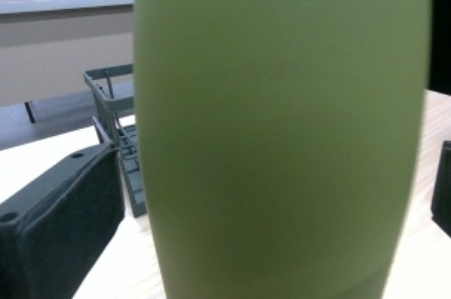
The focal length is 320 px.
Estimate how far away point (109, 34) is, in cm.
144.2
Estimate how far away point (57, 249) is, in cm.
6.3
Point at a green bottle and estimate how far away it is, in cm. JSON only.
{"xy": [281, 36], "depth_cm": 5.1}
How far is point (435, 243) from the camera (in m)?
0.237
